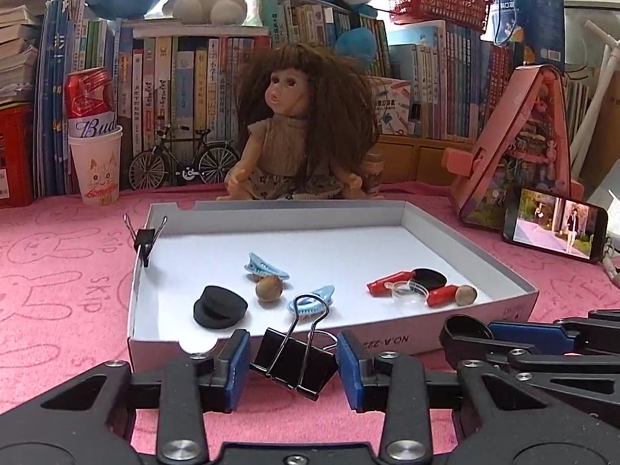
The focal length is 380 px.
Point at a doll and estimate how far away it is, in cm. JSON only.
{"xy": [308, 128], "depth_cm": 48.4}
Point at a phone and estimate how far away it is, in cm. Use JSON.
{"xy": [539, 220], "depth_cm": 44.2}
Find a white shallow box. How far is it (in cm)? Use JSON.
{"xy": [345, 246], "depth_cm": 39.9}
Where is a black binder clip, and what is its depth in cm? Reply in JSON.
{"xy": [299, 366], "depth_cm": 14.7}
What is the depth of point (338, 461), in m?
0.057
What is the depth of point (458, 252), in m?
0.370
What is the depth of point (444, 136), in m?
0.669
